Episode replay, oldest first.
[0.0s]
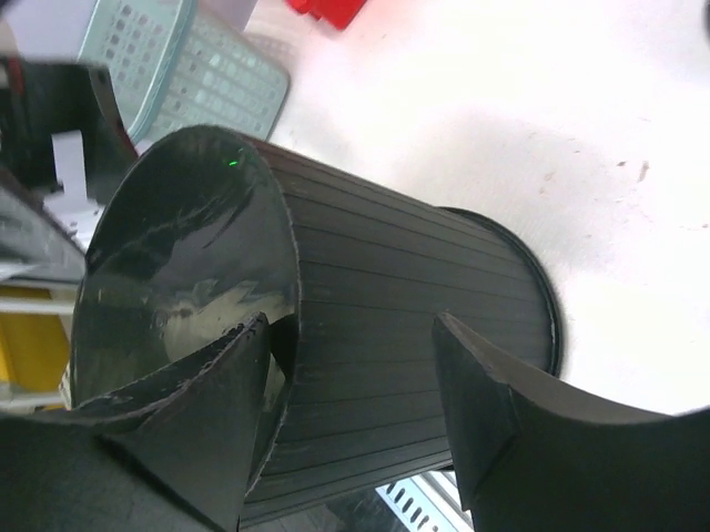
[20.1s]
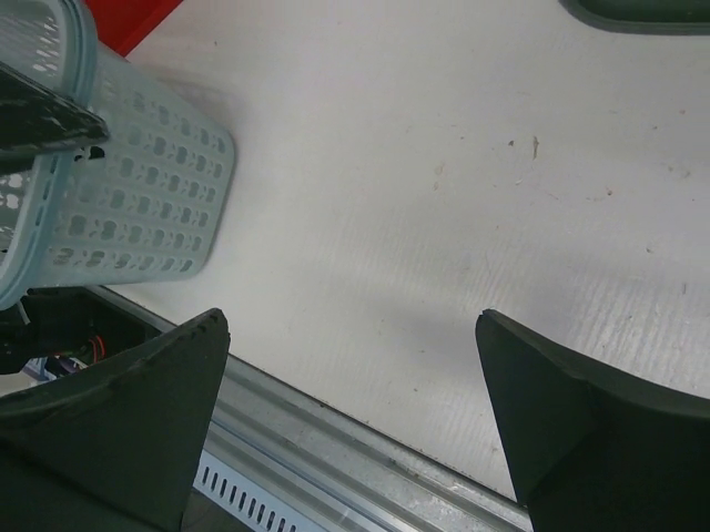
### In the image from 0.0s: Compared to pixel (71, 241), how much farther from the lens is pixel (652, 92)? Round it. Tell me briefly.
9 cm, approximately.

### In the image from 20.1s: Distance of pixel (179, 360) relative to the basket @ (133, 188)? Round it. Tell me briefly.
Just about 24 cm.

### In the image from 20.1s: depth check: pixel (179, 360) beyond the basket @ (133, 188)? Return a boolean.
False

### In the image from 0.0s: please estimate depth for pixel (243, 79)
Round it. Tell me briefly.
Roughly 53 cm.

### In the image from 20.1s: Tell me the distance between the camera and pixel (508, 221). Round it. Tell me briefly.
That's 30 cm.

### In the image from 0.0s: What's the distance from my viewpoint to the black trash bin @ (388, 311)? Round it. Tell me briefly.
Somewhere near 19 cm.

